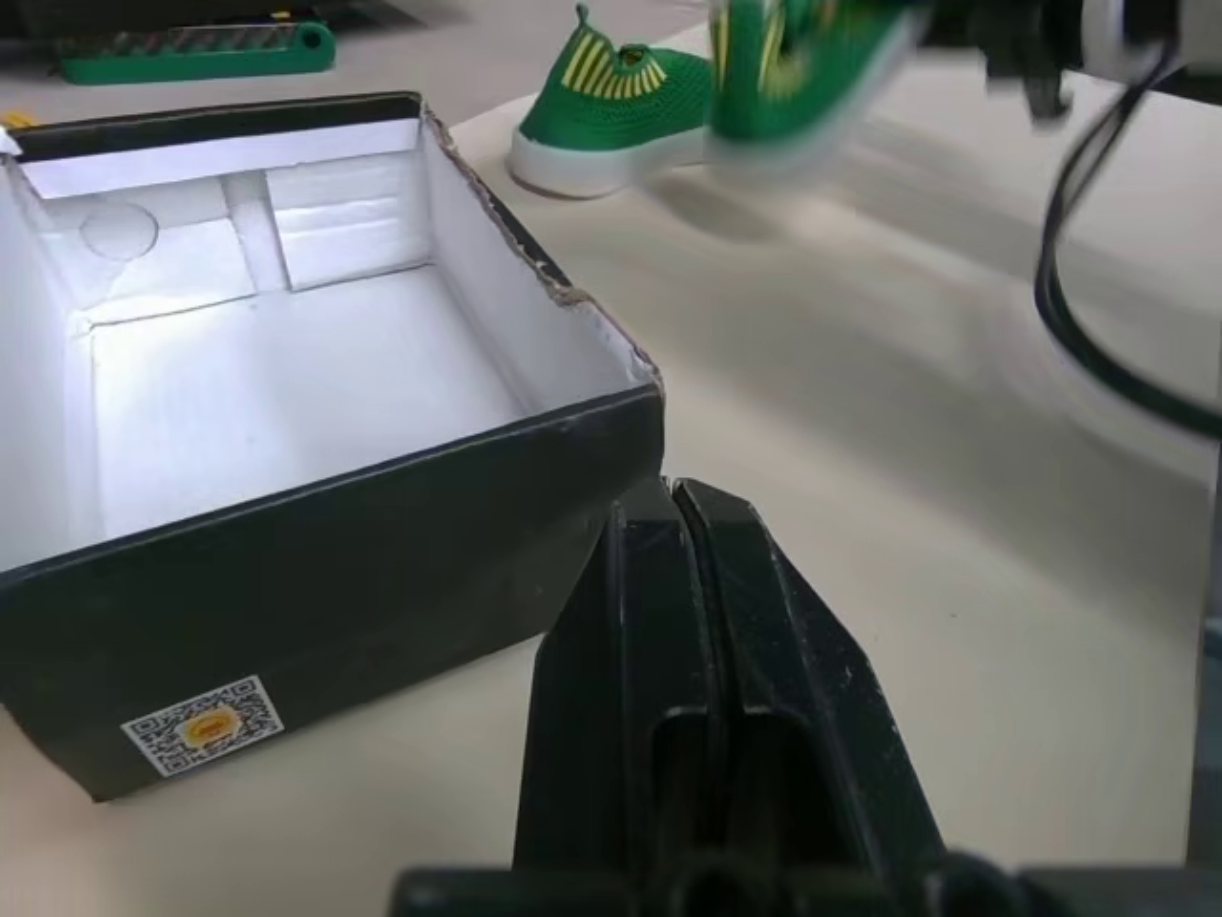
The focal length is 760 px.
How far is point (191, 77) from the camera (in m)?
0.402
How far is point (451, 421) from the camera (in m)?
0.235
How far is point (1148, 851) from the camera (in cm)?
16.8
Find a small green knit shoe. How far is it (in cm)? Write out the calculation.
Location: (617, 115)
Edges: (585, 196), (653, 48)
Apparent size = sqrt((653 - 585)^2 + (196 - 48)^2) = 163 px
Physical size: about 7.3 cm
Distance = focal length * physical size / apparent size = 760 * 7.3 / 163 = 34.0 cm
